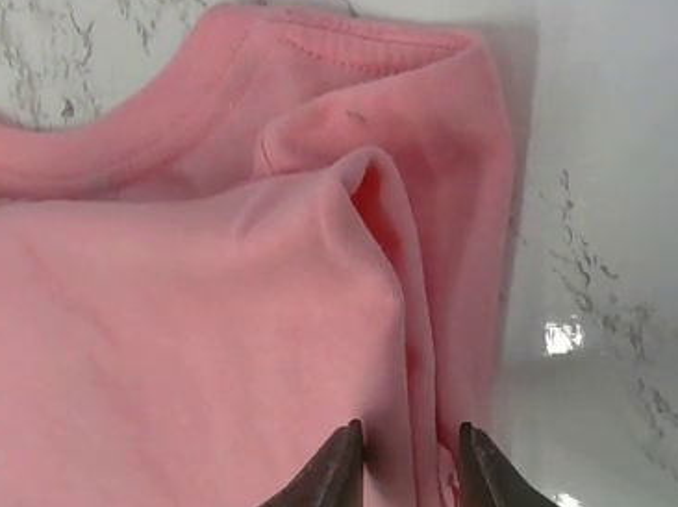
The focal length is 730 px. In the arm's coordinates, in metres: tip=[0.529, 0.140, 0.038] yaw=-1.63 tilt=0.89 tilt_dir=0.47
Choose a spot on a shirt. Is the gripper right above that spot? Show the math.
Shirt: at (145, 328)
Going straight down, the gripper lands at: (410, 448)
Offset right in the picture ≈ -0.078 m
Offset up in the picture ≈ 0.021 m
Picture right, in the arm's axes = (cos(yaw), sin(yaw)) = (cos(-1.63), sin(-1.63)) = (-0.059, -0.998)
Picture up, in the arm's axes = (-sin(yaw), cos(yaw)) = (0.998, -0.059)
Move = offset right * picture right + offset up * picture up = -0.078 * (-0.059, -0.998) + 0.021 * (0.998, -0.059) = (0.026, 0.077) m
Target = tip + move = (0.529, 0.140) + (0.026, 0.077) = (0.555, 0.217) m
Distance to move = sqrt(0.026^2 + 0.077^2) = 0.081 m
Lined up (within 0.02 m)? 0.081 >= 0.02, so no
